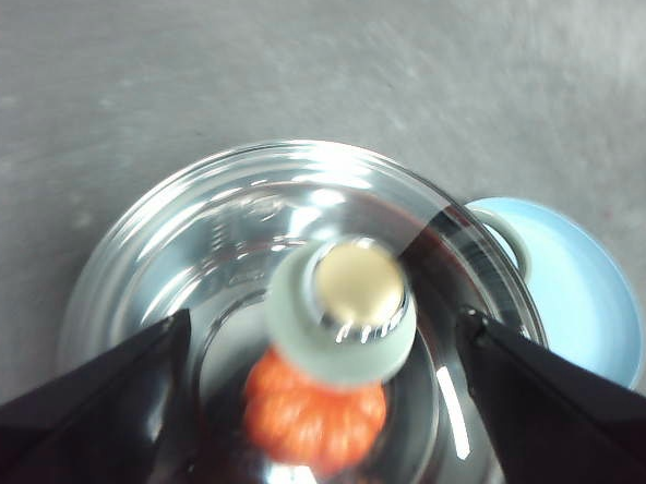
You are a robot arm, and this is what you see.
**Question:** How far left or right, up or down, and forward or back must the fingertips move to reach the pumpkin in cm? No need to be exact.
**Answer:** Left 1cm, down 12cm, forward 9cm.

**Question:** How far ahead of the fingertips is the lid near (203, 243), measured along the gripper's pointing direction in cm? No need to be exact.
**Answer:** 17cm.

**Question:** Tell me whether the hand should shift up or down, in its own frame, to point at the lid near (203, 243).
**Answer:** Down.

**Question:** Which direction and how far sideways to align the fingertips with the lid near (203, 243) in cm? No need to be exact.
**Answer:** Left 7cm.

